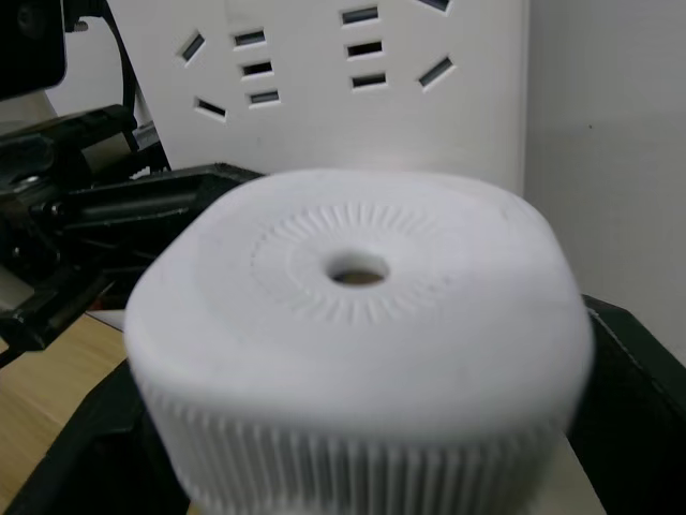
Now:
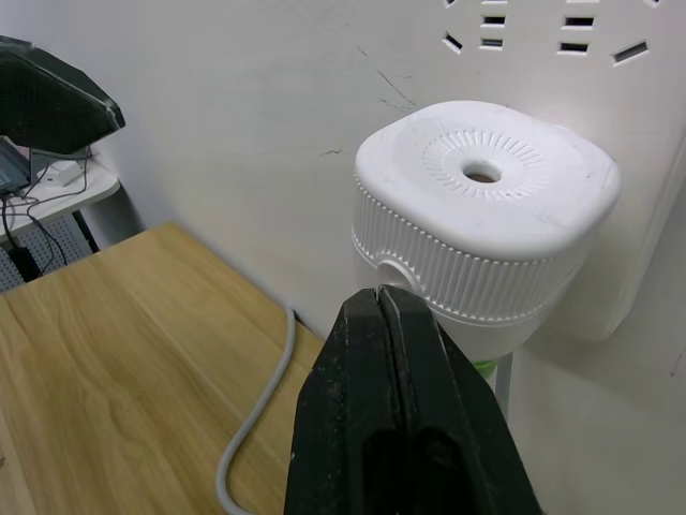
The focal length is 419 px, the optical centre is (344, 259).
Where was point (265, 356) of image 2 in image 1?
hidden
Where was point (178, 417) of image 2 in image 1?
out of view
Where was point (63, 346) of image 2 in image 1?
out of view
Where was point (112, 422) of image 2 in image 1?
out of view
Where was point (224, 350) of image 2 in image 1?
hidden
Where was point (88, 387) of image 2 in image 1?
out of view
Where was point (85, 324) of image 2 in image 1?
out of view
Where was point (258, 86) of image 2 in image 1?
hidden
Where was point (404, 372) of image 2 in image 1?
out of view
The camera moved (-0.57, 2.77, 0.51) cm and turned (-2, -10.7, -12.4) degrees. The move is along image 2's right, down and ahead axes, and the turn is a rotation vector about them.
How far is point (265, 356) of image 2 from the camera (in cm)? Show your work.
In image 1: hidden, so can't triangulate
Depth ≈ 39.1 cm
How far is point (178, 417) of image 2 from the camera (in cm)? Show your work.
In image 1: out of view, so can't triangulate
Depth ≈ 34.4 cm
